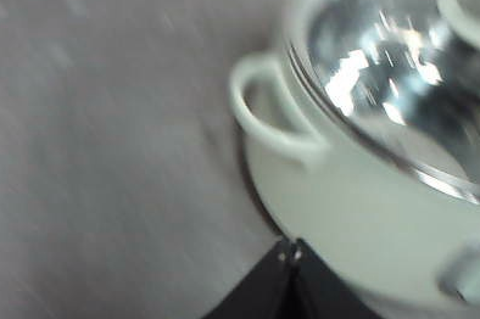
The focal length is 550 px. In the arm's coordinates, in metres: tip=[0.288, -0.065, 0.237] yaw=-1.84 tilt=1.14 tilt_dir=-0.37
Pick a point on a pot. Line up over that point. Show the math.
Pot: pixel (379, 218)
Spot straight below the gripper: below the image
Error right in the image ~ 0.076 m
Error up in the image ~ 0.116 m
Image right, in the arm's axes = (cos(yaw), sin(yaw)) = (cos(-1.84), sin(-1.84)) = (-0.266, -0.964)
Image up, in the arm's axes = (-sin(yaw), cos(yaw)) = (0.964, -0.266)
Move = error right * image right + error up * image up = 0.076 * (-0.266, -0.964) + 0.116 * (0.964, -0.266) = (0.092, -0.104) m
New position = tip + move = (0.288, -0.065) + (0.092, -0.104) = (0.380, -0.169) m
Distance to move = sqrt(0.092**2 + (-0.104)**2) = 0.139 m
Lined up already (within 0.02 m)? 0.139 >= 0.02, so no
